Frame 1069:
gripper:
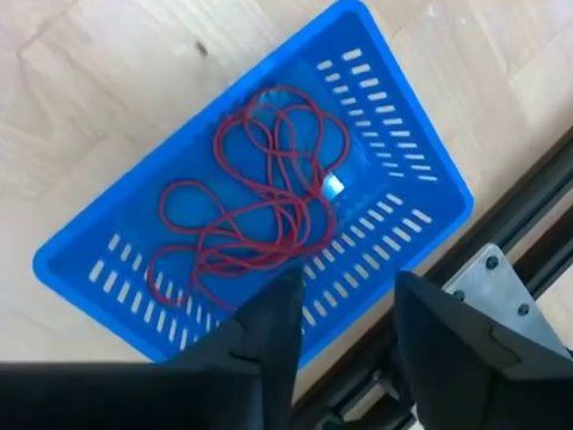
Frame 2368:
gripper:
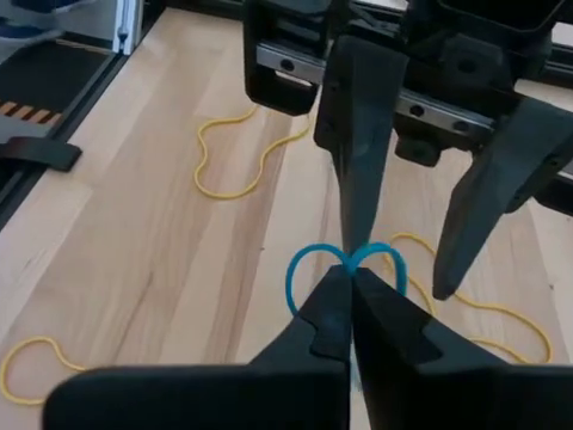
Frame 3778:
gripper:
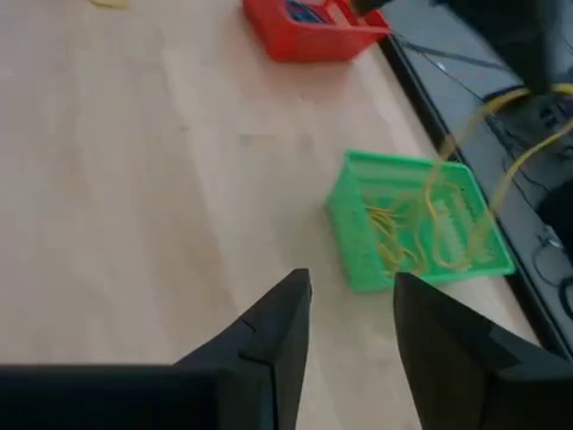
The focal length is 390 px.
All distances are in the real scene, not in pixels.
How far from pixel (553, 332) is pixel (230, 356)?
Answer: 428mm
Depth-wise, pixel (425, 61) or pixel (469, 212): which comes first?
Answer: Pixel (469, 212)
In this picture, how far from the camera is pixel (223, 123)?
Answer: 342mm
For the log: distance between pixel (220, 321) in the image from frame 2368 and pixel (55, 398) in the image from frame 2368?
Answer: 233mm
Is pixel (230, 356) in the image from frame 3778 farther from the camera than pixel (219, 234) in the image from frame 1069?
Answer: No
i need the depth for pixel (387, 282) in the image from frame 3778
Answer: 260mm
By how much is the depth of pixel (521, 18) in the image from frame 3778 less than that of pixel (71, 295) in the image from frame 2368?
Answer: 85mm
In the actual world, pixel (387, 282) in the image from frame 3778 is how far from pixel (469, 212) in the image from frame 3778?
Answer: 155mm
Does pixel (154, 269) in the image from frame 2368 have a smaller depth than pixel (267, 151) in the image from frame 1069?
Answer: No
